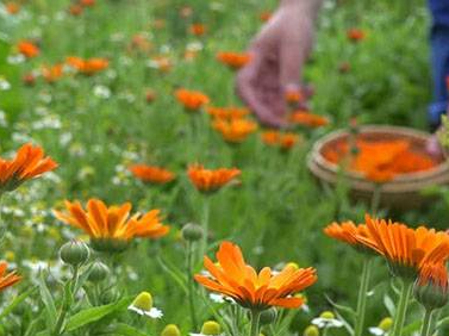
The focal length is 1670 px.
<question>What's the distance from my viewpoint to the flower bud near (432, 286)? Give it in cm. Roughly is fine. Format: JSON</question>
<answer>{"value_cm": 79}</answer>
